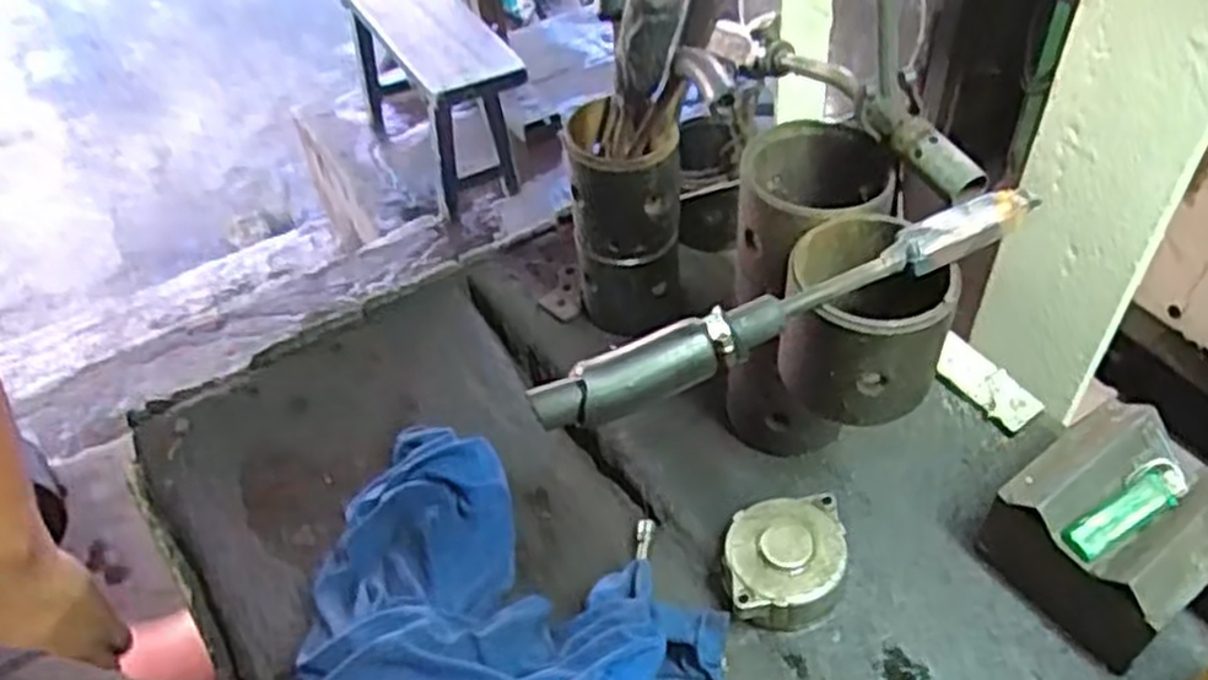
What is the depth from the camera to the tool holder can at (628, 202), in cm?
71.3
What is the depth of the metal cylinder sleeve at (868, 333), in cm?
51.2
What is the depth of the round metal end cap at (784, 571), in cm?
61.2
